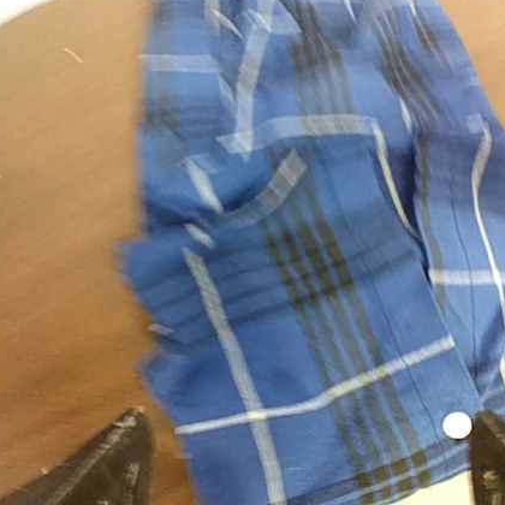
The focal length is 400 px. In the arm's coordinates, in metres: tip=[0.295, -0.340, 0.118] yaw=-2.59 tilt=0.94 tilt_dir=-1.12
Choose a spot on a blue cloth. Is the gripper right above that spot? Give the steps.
Blue cloth: at (356, 271)
Going straight down, the gripper lands at: (286, 436)
Gap right in the picture ~ 0.031 m
Gap up in the picture ~ 0.075 m
Picture right, in the arm's axes = (cos(yaw), sin(yaw)) = (cos(-2.59), sin(-2.59)) = (-0.852, -0.524)
Picture up, in the arm's axes = (-sin(yaw), cos(yaw)) = (0.524, -0.852)
Move = gap right * picture right + gap up * picture up = 0.031 * (-0.852, -0.524) + 0.075 * (0.524, -0.852) = (0.013, -0.080) m
New position = tip + move = (0.295, -0.340) + (0.013, -0.080) = (0.308, -0.420) m
Length of the move = sqrt(0.013**2 + (-0.080)**2) = 0.081 m
Lined up (within 0.02 m)? 0.081 >= 0.02, so no
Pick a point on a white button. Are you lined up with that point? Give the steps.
White button: at (457, 423)
Going straight down, the gripper lands at: (286, 436)
Gap right in the picture ~ 0.077 m
Gap up in the picture ~ 0.002 m
Picture right, in the arm's axes = (cos(yaw), sin(yaw)) = (cos(-2.59), sin(-2.59)) = (-0.852, -0.524)
Picture up, in the arm's axes = (-sin(yaw), cos(yaw)) = (0.524, -0.852)
Move = gap right * picture right + gap up * picture up = 0.077 * (-0.852, -0.524) + 0.002 * (0.524, -0.852) = (-0.065, -0.042) m
New position = tip + move = (0.295, -0.340) + (-0.065, -0.042) = (0.230, -0.382) m
Length of the move = sqrt((-0.065)**2 + (-0.042)**2) = 0.077 m
Lined up (within 0.02 m)? 0.077 >= 0.02, so no
